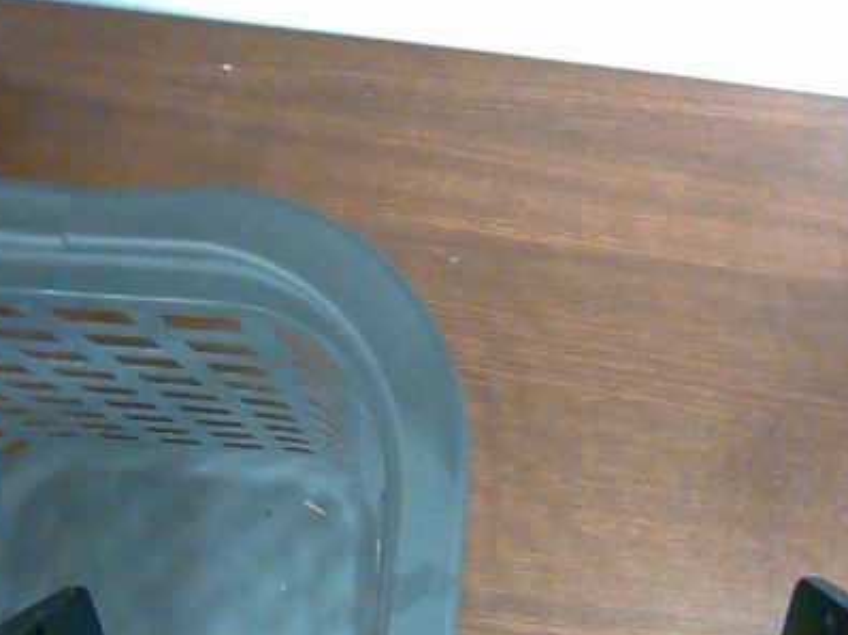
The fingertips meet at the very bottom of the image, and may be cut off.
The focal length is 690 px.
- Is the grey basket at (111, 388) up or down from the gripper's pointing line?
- down
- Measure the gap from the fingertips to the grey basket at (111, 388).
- 26 centimetres
